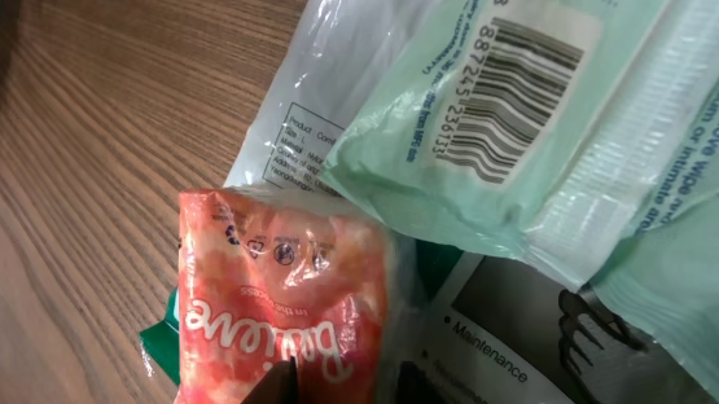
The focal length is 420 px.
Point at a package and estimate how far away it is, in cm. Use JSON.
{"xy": [504, 148], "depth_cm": 6.0}
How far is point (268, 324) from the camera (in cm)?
9.1
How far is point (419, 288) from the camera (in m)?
0.10
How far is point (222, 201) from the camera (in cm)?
9.3
